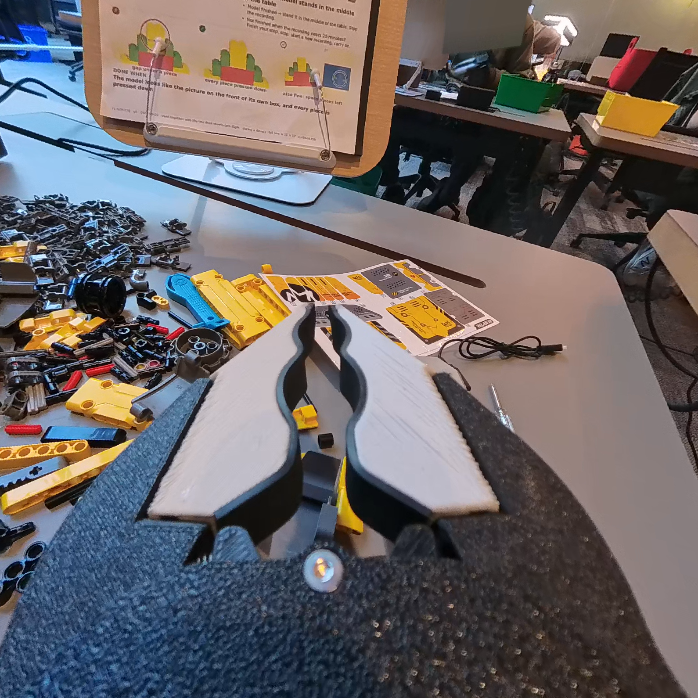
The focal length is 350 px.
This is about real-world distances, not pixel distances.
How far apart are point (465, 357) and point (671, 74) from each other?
356.2 cm

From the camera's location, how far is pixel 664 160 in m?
1.196

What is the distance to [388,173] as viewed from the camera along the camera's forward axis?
212.0 centimetres

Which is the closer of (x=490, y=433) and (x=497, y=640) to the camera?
(x=497, y=640)

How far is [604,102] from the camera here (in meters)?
1.504

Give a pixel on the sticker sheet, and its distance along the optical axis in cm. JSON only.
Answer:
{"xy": [420, 311], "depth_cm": 33.6}

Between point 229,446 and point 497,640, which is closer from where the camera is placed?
point 497,640

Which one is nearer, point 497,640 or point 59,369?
point 497,640

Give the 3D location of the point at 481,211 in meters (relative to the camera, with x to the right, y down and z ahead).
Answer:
(0.671, -0.717, 1.873)

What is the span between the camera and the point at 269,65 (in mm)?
385

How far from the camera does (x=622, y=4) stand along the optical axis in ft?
14.406

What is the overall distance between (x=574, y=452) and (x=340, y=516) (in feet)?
0.550

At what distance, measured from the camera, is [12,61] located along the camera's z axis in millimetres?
3239

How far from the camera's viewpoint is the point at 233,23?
0.369m

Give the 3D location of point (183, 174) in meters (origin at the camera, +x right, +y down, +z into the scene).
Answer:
(-0.235, -0.246, 0.477)

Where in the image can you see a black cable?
[507, 347]

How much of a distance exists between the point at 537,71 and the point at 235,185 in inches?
122.40

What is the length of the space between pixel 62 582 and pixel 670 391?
6.077 feet

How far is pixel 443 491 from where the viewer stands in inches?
2.72
